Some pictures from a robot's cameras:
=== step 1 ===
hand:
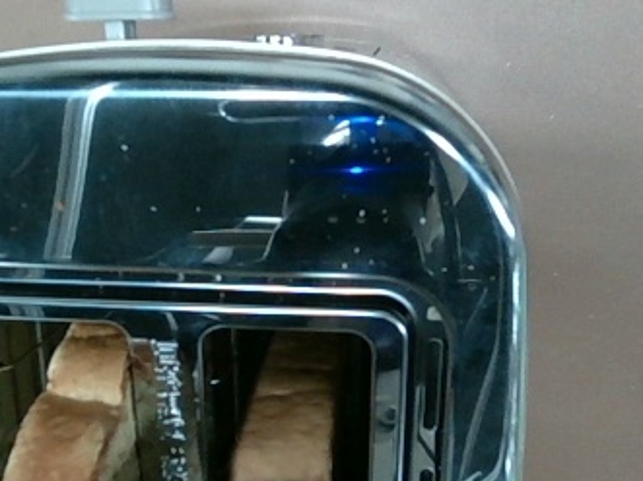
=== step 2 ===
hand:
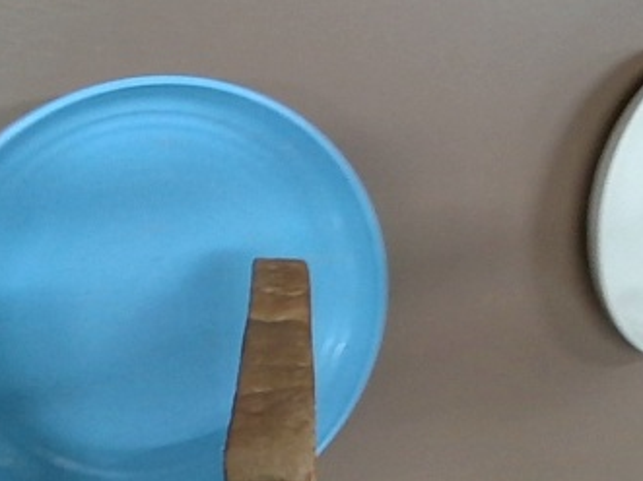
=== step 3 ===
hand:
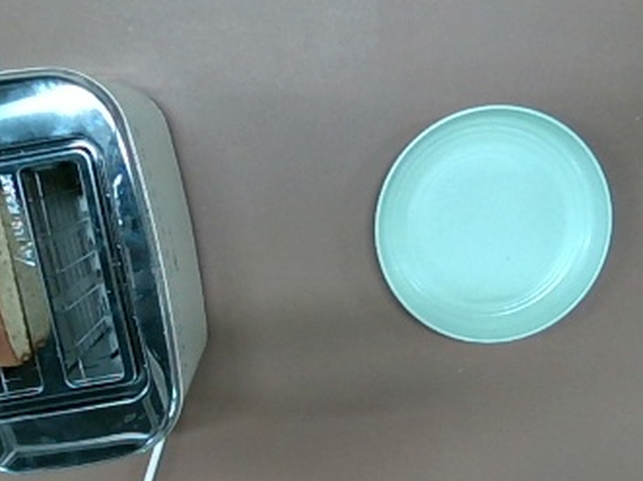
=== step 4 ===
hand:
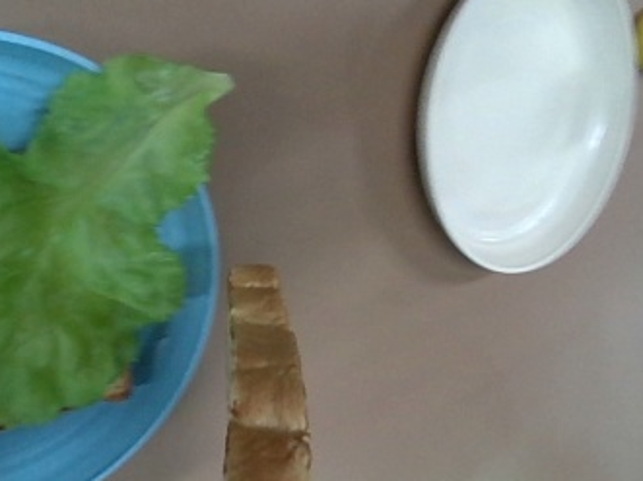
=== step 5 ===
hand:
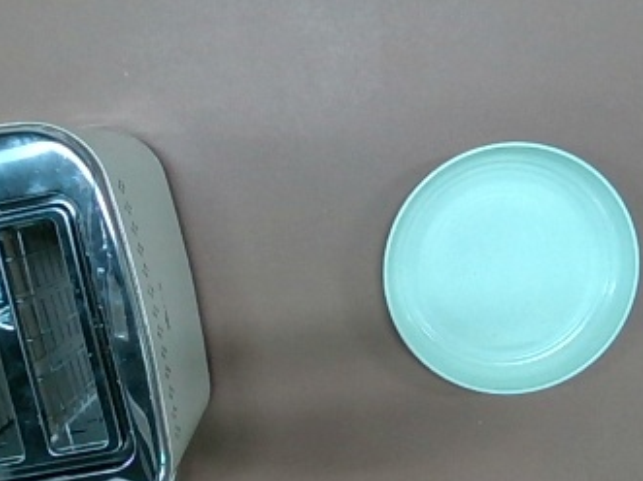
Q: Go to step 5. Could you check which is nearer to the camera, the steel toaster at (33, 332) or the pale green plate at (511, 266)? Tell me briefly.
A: The steel toaster, it seems.
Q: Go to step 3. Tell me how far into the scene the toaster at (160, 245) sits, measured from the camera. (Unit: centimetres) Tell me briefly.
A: Looks like 46.9 cm.
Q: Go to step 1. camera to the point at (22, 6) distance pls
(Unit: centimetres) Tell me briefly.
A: I'd say 32.2 cm.
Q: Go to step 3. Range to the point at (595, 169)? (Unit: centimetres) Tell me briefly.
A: About 62.3 cm.
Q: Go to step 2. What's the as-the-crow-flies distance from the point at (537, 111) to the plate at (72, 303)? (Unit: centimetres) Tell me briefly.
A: About 25.2 cm apart.
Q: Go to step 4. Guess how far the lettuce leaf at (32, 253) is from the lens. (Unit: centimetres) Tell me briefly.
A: About 28.3 cm from the camera.
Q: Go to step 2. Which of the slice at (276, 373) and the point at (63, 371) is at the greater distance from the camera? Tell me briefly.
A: The point at (63, 371) is more distant.
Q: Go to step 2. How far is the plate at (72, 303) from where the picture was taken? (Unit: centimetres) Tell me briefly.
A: Looks like 30.1 cm.
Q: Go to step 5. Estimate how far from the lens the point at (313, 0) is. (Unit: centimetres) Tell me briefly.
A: Its depth is about 58.4 cm.
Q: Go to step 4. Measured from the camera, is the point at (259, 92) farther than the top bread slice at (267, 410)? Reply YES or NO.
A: YES
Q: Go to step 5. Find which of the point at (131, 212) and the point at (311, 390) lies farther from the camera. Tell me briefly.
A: the point at (311, 390)
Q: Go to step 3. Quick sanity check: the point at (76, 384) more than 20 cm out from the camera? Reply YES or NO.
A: YES
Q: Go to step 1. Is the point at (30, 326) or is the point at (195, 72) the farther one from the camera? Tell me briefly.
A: Probably the point at (30, 326).
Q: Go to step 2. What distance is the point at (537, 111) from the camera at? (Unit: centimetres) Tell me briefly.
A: Depth: 39.9 cm.
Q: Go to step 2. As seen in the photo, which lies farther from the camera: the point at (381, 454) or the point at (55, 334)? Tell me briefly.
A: The point at (381, 454) is farther.
